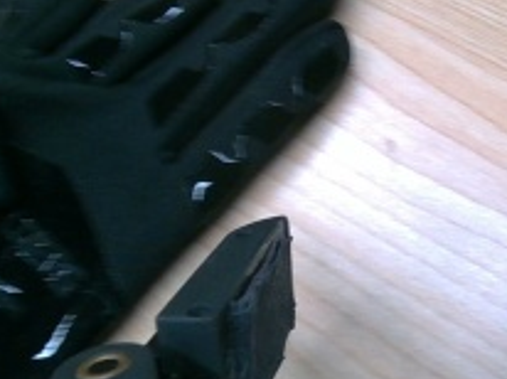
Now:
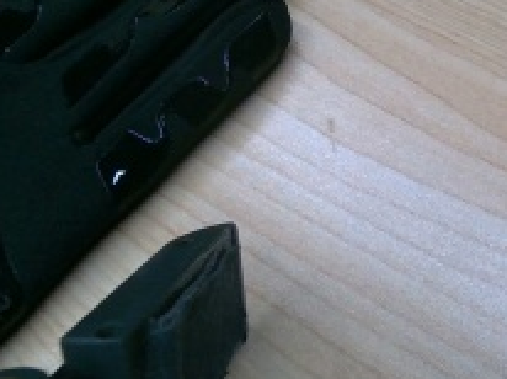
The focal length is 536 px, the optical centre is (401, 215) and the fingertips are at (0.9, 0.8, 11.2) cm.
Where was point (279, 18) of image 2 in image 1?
[340, 43]
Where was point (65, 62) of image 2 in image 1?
[149, 85]
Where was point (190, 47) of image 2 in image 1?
[262, 72]
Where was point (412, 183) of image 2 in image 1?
[468, 202]
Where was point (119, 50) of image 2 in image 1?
[199, 74]
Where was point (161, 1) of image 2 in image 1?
[234, 27]
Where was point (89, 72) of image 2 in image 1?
[172, 95]
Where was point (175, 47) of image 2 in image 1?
[248, 72]
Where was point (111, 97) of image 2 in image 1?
[192, 118]
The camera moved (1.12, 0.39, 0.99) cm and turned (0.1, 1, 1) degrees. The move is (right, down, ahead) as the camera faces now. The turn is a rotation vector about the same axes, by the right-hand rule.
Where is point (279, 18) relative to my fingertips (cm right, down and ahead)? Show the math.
Match in image 1: (340, 43)
Lens distortion: small
Without the rotation = (340, 43) rotated by (-0.1, -1, -1) degrees = (328, 45)
Disparity in x = 328 - 279 = 49 px
Pixels from centre = 328 - 401 = -73 px
Depth = (focal length · move right - pixels from centre · move ahead) / disparity = (536 · 1.12 - (-73) · 0.99) / 49 = (600.32 - (-72.27)) / 49 = 672.59 / 49 = 13.7 cm
Right of the camera = (x - centre x) · depth / focal length = (279 - 401) · 13.7 / 536 = -3.1 cm
Down from the camera = (y - centre y) · depth / focal length = (18 - 215) · 13.7 / 536 = -5.0 cm
Offset = (right, down, depth) - fingertips = (-3.1, -5.0, 13.7) - (0.9, 0.8, 11.2) = (-4.0, -5.8, 2.5) cm
Between the fingers? no
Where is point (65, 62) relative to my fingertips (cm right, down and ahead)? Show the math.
Match in image 1: (149, 85)
Lens distortion: small
Without the rotation = (149, 85) rotated by (-0.1, -1, -1) degrees = (135, 89)
Disparity in x = 135 - 65 = 70 px
Pixels from centre = 135 - 401 = -266 px
Depth = (focal length · move right - pixels from centre · move ahead) / disparity = (536 · 1.12 - (-266) · 0.99) / 70 = (600.32 - (-263.34)) / 70 = 863.66 / 70 = 12.3 cm
Right of the camera = (x - centre x) · depth / focal length = (65 - 401) · 12.3 / 536 = -7.7 cm
Down from the camera = (y - centre y) · depth / focal length = (62 - 215) · 12.3 / 536 = -3.5 cm
Offset = (right, down, depth) - fingertips = (-7.7, -3.5, 12.3) - (0.9, 0.8, 11.2) = (-8.6, -4.3, 1.1) cm
Between the fingers? no
